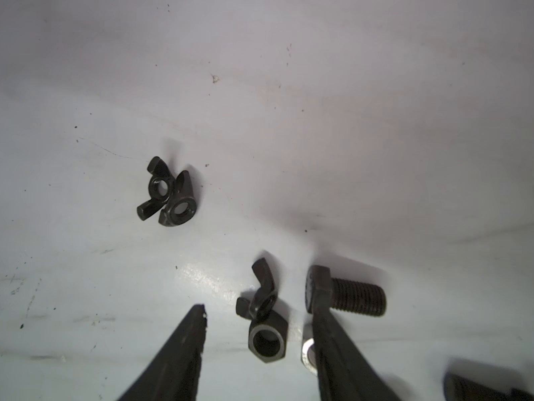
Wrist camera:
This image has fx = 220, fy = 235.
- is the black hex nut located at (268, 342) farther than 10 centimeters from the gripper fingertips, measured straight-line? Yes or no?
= No
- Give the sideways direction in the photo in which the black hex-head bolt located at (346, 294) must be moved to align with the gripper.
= left
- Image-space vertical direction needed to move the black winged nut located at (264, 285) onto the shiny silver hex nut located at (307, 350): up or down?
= down
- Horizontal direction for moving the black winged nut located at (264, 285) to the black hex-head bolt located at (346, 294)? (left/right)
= right
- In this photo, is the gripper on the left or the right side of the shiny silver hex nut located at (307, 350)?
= left
